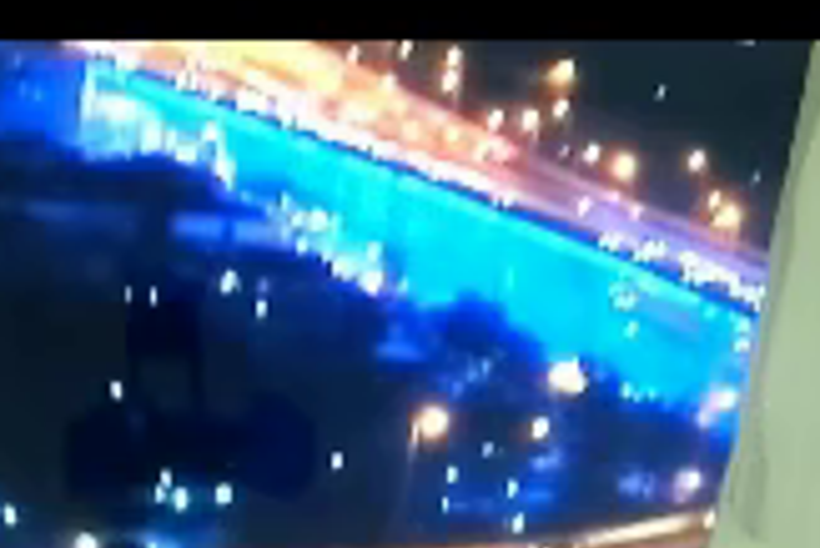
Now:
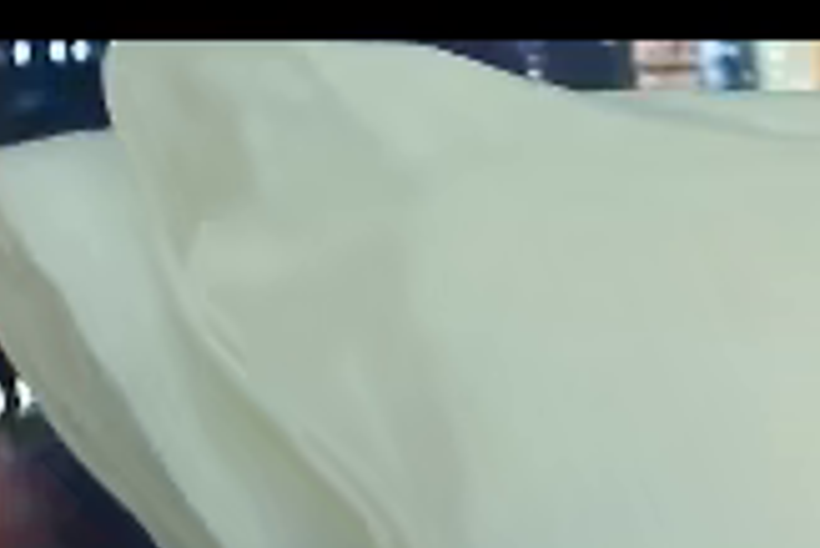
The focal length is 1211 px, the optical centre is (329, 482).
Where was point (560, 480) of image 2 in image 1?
out of view
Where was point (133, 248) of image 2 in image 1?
out of view
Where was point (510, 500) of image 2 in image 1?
out of view
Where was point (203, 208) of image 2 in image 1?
out of view
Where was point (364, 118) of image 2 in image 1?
out of view
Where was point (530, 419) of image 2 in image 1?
out of view
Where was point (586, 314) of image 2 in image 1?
out of view
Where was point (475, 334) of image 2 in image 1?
out of view
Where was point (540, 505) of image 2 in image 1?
out of view
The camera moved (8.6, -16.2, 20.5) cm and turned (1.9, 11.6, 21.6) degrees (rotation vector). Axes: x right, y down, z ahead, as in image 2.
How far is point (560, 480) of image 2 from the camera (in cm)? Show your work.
Same point in image 1: out of view, so can't triangulate
Depth ≈ 20.1 cm
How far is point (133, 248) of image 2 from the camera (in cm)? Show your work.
Same point in image 1: out of view, so can't triangulate
Depth ≈ 16.9 cm
